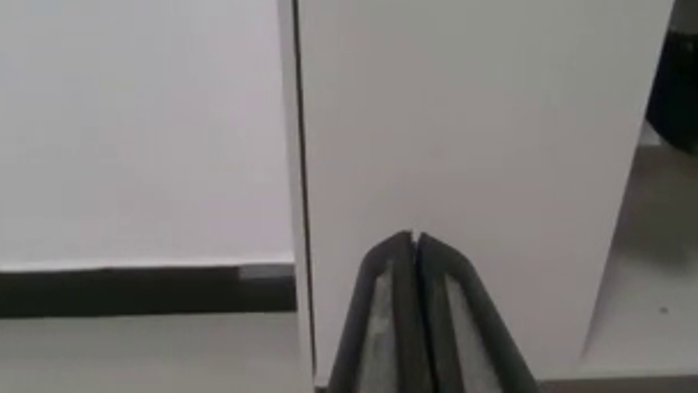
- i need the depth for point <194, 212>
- Roughly 84.4 cm.
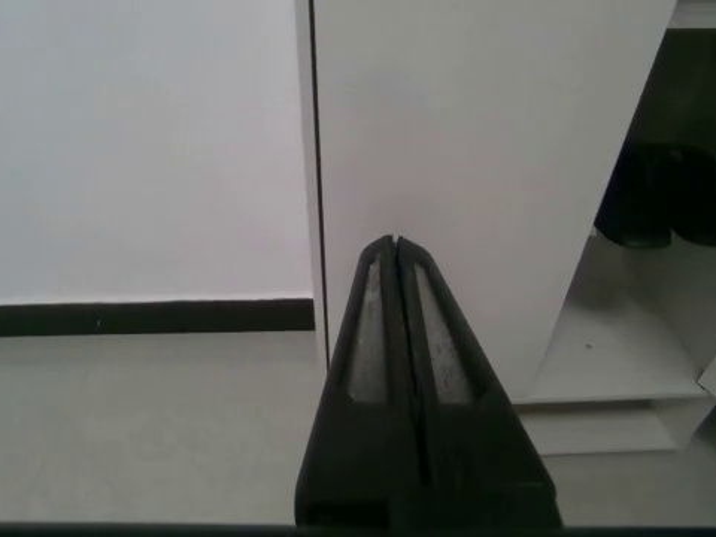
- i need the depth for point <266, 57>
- Roughly 56.2 cm.
